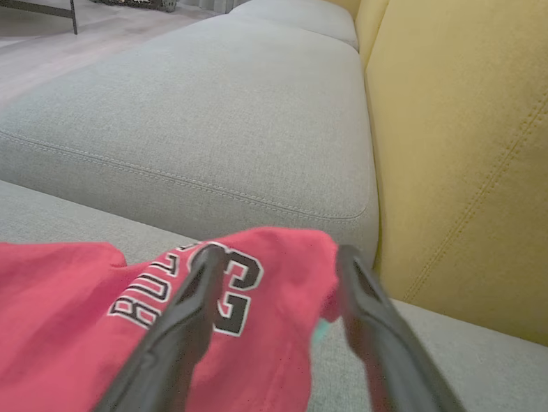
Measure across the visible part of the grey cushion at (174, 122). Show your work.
Physical size ≈ 53.6 cm
Edges: (12, 104), (370, 144)
Size in the image = √((370 - 12)² + (144 - 104)²) = 360 px
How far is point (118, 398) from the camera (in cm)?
6.4
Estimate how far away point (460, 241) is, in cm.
35.6
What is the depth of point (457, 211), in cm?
35.1
